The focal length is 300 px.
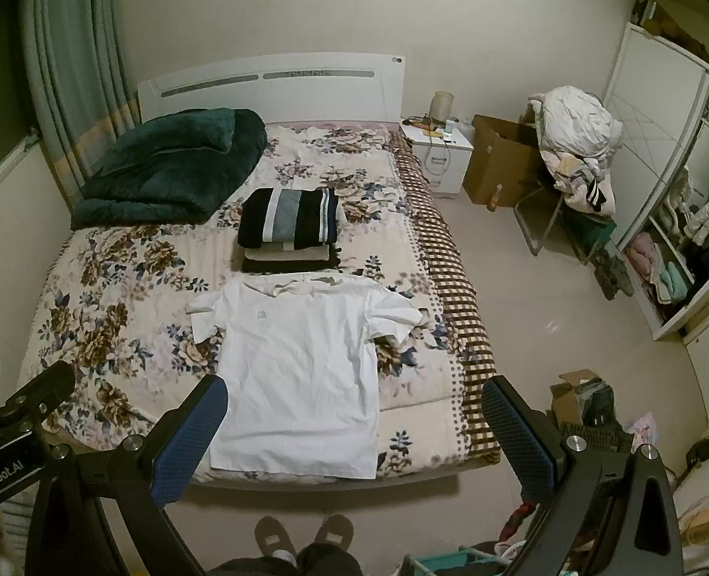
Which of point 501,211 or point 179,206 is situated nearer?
point 179,206

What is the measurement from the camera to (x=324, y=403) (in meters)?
0.725

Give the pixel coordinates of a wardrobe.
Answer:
[676,211]

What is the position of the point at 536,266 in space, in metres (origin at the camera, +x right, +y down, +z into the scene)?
(1.251, -0.148, 1.833)

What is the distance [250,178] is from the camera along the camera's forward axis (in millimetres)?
1314

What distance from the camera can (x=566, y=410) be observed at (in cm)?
112.6

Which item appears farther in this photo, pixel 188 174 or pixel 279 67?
pixel 279 67

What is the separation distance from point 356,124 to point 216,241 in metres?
1.298

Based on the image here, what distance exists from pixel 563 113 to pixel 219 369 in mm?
2188

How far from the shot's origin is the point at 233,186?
1223 mm

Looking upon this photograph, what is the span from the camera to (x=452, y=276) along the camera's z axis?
1.015 meters

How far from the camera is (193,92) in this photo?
1531mm

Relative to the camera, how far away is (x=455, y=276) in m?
1.020

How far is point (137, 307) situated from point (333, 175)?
101.7 cm

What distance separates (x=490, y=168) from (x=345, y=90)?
1.127 meters

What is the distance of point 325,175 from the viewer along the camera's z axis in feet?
4.484

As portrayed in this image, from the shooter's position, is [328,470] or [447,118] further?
[447,118]

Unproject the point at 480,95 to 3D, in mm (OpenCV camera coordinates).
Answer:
(938, -1438, 1797)
